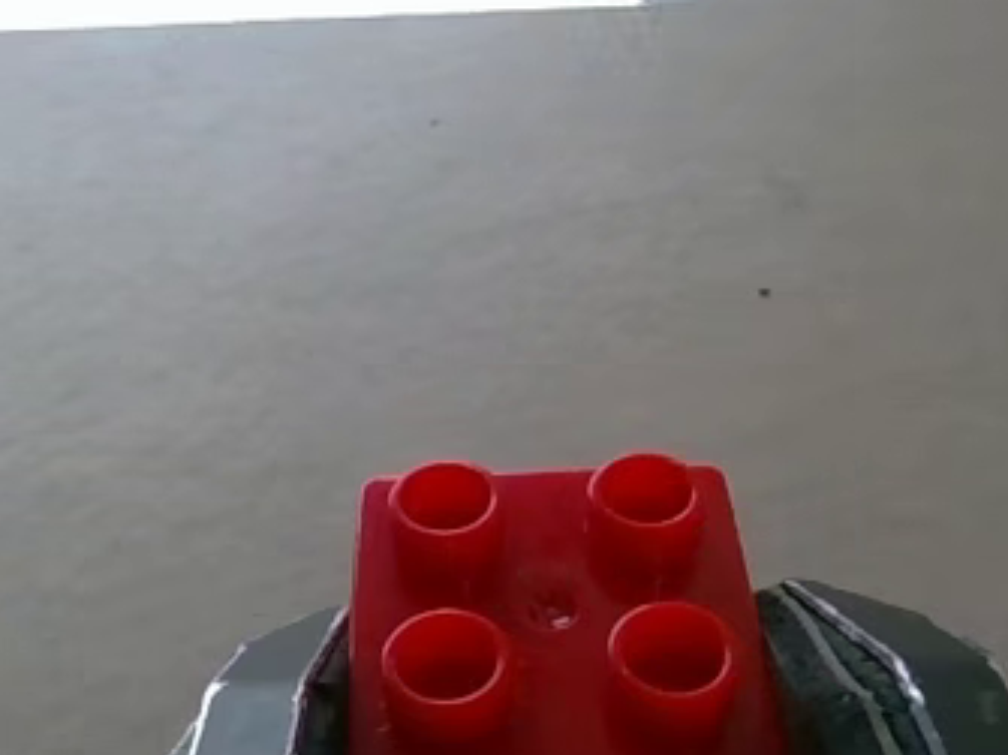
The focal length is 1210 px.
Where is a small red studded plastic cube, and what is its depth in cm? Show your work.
Position in the image: (552, 729)
Endpoints: (350, 730), (780, 730)
Apparent span = 780 − 350 = 430 px
Actual span ≈ 2.9 cm
Distance = focal length × actual span ÷ apparent span = 1210 × 2.9 ÷ 430 = 8.2 cm
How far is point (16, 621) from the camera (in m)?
0.141
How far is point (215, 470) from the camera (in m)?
0.156
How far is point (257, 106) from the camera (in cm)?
22.2
